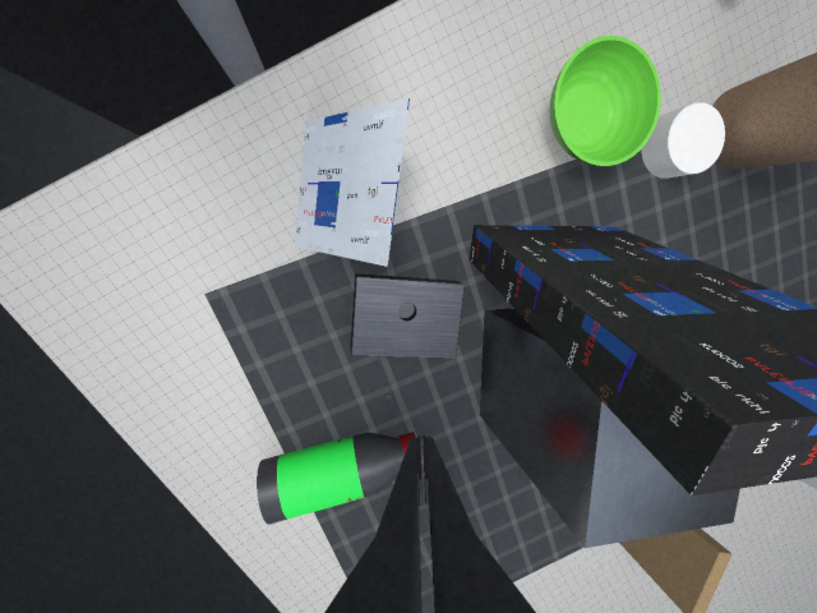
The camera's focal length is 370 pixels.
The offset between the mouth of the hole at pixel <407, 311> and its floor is 0.01 metres.
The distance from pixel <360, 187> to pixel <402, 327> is 0.12 metres.
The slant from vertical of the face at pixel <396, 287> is 90°.
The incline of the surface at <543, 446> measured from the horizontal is 90°.
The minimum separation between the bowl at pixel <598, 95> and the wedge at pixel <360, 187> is 0.12 metres.
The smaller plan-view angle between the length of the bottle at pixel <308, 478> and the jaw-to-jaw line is 7°.
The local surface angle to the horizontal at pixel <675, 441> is 90°.
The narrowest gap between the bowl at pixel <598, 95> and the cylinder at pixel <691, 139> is 0.02 metres.
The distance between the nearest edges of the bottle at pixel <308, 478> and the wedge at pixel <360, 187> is 0.15 metres.
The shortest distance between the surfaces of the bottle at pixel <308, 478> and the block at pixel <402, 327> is 0.07 metres.
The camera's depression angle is 74°.
